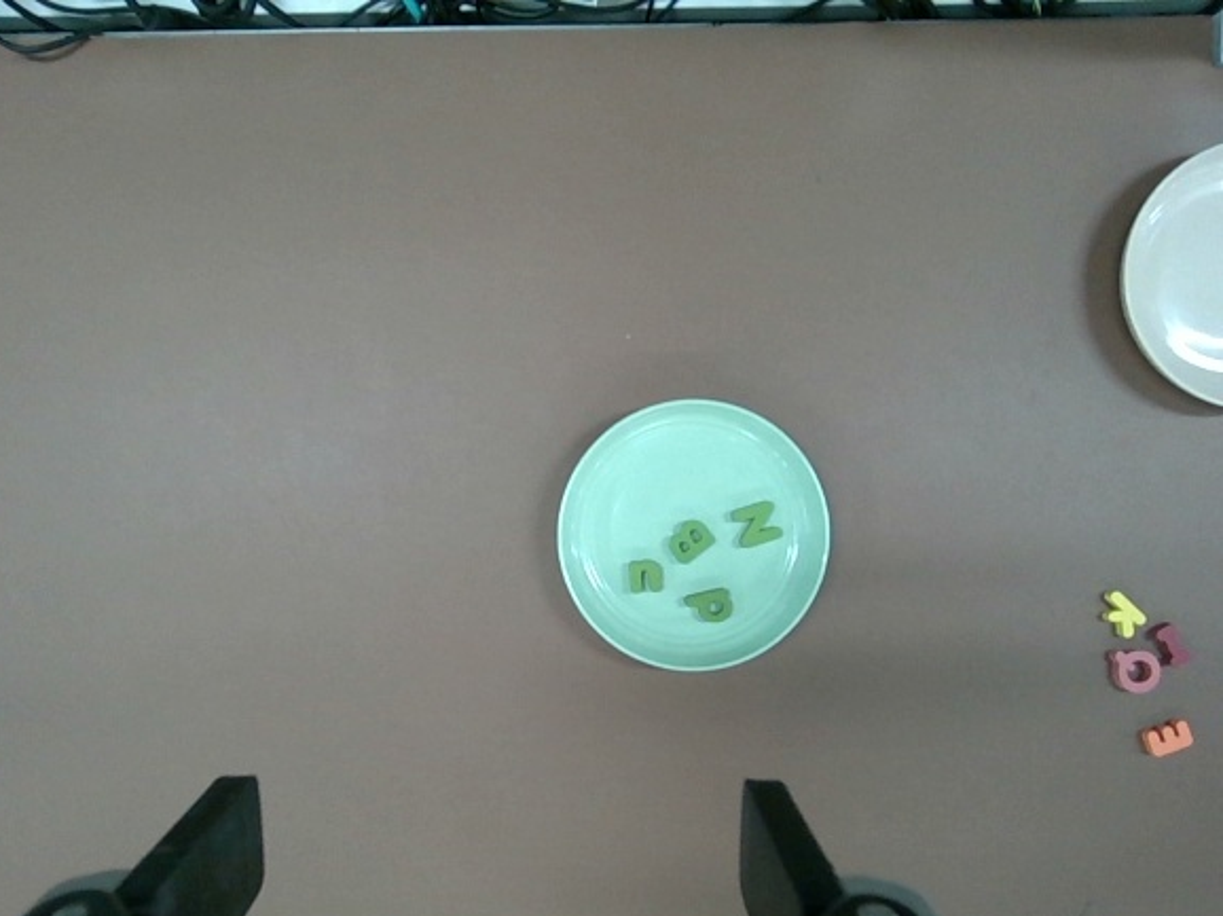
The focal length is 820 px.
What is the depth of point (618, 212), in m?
0.622
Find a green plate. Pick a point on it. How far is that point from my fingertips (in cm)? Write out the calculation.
Where the fingertips would meet: pixel (501, 826), depth ≈ 16.4 cm
Green plate: pixel (695, 508), depth ≈ 62.2 cm
Forward = object depth − fingertip depth = 62.2 − 16.4 = 45.8 cm
Right of the fingertips ≈ 11.8 cm
Down from the fingertips ≈ -6.8 cm
Total distance = √(forward² + right² + down²) = √(45.8² + 11.8² + (-6.8)²) = 47.8 cm
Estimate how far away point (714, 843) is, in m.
0.634
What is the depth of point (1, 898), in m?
0.636
